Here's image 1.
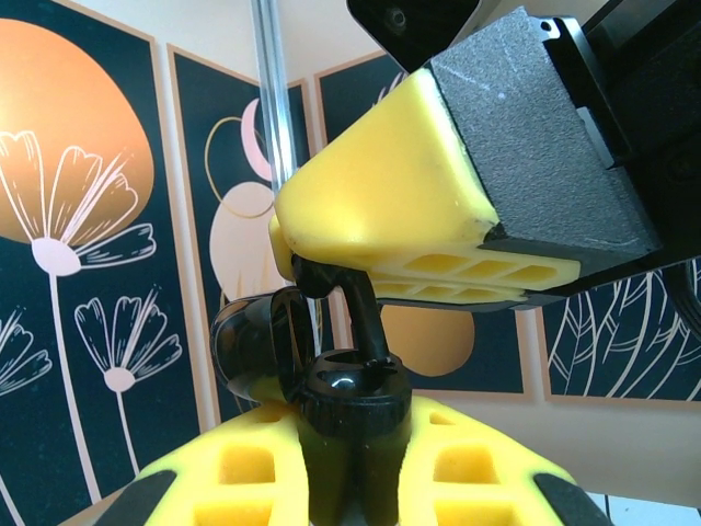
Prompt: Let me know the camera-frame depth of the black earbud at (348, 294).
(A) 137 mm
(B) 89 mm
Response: B

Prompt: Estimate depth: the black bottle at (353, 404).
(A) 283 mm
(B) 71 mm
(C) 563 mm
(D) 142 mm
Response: B

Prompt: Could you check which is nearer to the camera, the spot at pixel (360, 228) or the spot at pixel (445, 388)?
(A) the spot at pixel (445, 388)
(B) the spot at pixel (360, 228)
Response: B

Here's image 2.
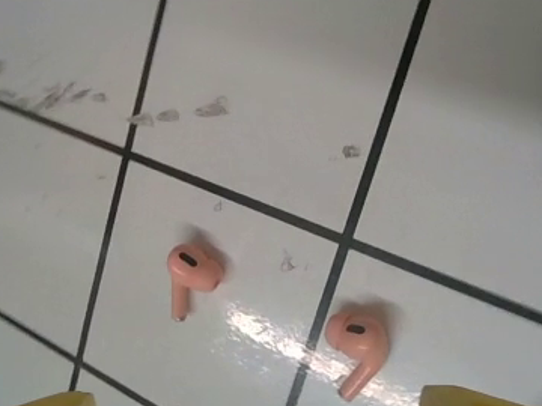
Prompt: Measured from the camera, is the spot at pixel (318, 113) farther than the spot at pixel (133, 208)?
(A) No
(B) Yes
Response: A

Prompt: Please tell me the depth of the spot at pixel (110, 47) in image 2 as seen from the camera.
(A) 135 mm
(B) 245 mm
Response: B

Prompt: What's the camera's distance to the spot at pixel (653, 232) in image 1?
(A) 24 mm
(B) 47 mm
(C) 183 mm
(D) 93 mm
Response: D

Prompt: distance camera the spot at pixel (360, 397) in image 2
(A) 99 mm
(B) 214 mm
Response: B

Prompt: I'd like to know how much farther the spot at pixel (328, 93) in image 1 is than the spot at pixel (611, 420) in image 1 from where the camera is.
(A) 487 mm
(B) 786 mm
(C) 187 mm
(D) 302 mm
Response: C

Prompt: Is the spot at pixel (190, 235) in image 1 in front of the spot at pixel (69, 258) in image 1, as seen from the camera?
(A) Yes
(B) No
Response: B

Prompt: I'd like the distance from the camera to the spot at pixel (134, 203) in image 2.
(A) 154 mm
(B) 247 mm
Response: B

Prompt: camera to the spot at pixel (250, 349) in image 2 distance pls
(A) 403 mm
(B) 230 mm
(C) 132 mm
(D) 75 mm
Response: B

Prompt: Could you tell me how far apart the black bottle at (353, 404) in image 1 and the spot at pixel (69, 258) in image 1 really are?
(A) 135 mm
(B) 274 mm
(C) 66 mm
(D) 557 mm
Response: D

